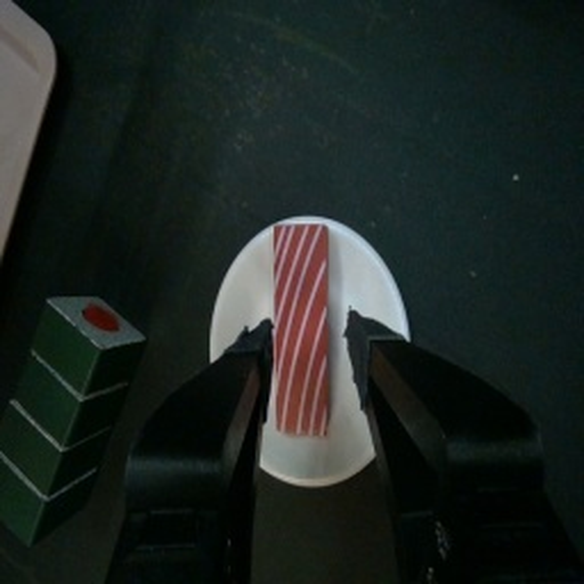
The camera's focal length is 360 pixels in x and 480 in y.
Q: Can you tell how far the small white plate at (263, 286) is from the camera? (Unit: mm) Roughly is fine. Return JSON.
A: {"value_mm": 190}
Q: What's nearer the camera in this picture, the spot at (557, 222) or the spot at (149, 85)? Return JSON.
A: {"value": "spot at (557, 222)"}
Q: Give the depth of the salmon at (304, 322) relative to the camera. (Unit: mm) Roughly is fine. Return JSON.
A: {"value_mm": 169}
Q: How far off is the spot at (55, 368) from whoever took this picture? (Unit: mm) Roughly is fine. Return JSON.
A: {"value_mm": 186}
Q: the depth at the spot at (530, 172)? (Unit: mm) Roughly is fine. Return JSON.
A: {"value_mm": 165}
